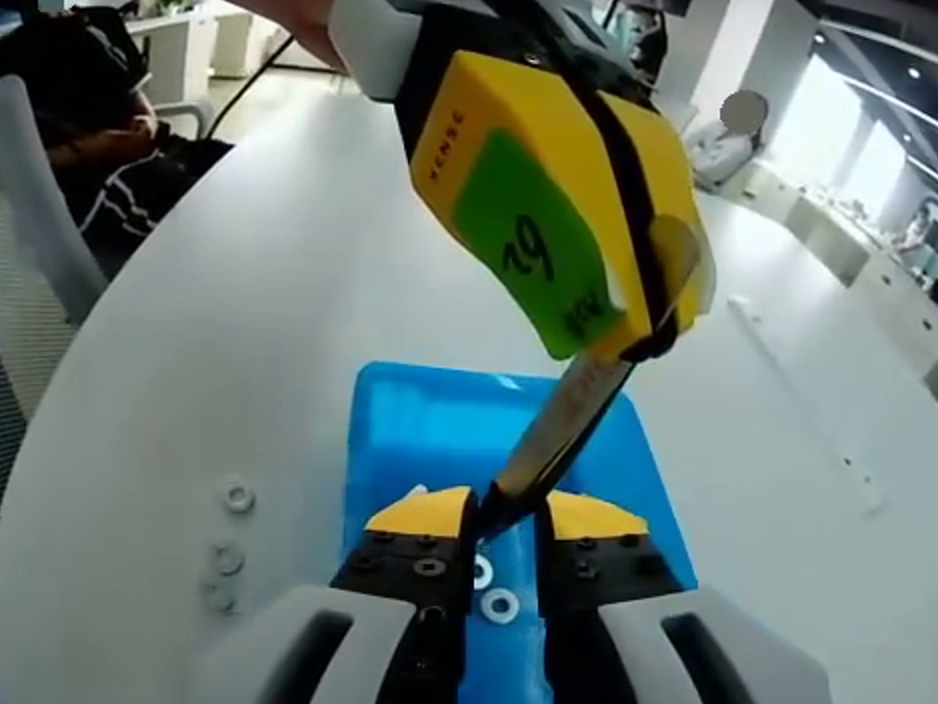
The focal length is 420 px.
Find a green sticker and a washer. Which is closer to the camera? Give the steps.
Green sticker: at (517, 221), depth ≈ 5.6 cm
Washer: at (499, 603), depth ≈ 13.7 cm
Depths: 5.6 < 13.7
Closer: green sticker
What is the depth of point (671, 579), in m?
0.07
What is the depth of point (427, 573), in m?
0.07
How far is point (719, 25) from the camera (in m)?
3.27
